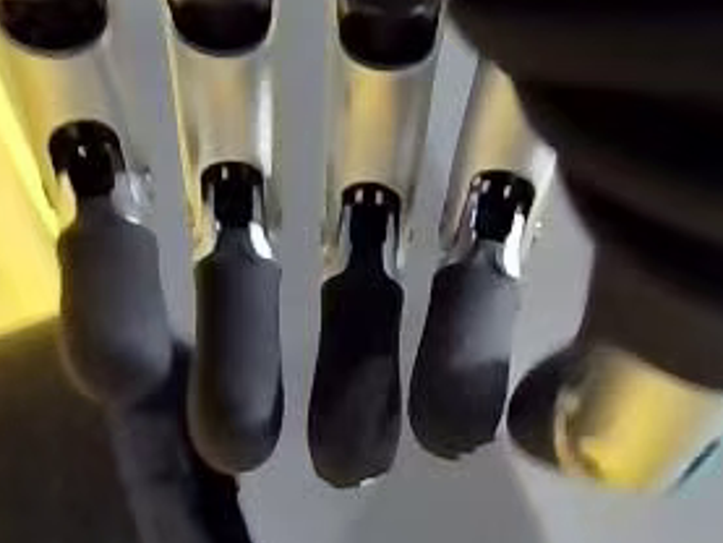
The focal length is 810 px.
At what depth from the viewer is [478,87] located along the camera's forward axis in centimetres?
11.5

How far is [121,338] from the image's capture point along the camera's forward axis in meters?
0.115

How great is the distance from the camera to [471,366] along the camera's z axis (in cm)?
12.3

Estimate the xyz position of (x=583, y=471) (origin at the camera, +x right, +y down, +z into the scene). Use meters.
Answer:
(0.030, 0.027, 0.108)

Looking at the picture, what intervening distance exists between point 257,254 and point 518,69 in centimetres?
7.2

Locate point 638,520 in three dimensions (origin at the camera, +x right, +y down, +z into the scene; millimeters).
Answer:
(253, 226, 726)

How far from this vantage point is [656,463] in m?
0.100

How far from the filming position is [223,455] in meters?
0.127

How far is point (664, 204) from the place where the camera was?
6.7 cm

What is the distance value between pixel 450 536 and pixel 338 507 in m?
0.107

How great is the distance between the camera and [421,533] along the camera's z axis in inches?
28.56

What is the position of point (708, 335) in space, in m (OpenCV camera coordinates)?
(0.032, 0.006, 0.078)

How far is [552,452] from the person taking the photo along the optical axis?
0.112m

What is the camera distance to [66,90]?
113 mm
